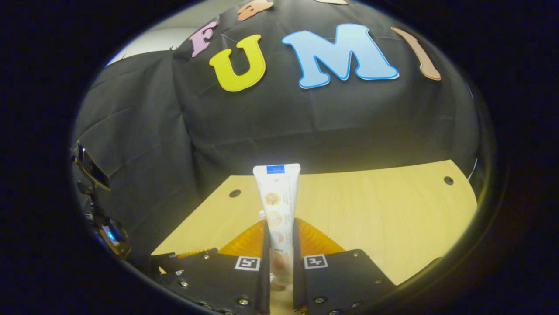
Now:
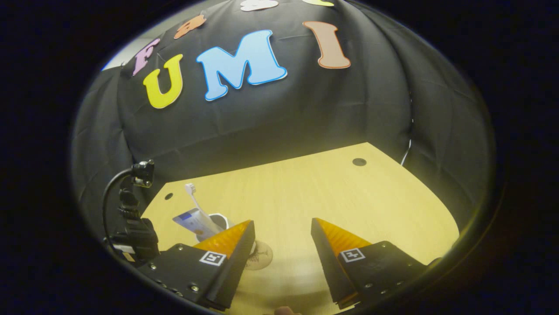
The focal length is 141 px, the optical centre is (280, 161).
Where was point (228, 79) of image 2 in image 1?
[330, 67]
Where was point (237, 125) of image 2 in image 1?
[339, 121]
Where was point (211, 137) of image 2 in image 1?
[303, 131]
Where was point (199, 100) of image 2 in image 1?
[289, 86]
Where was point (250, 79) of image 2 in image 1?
[358, 72]
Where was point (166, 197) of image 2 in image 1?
[231, 195]
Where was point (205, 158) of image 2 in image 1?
[289, 154]
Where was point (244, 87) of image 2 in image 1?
[351, 80]
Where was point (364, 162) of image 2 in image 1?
[452, 181]
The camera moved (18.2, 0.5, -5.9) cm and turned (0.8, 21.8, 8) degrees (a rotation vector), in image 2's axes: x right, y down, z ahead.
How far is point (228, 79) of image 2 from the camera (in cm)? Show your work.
In image 1: (330, 67)
Lens distortion: too large to triangulate
Estimated depth ~ 44.3 cm
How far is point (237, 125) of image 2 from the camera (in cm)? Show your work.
In image 1: (339, 121)
Lens distortion: too large to triangulate
Estimated depth ~ 54.2 cm
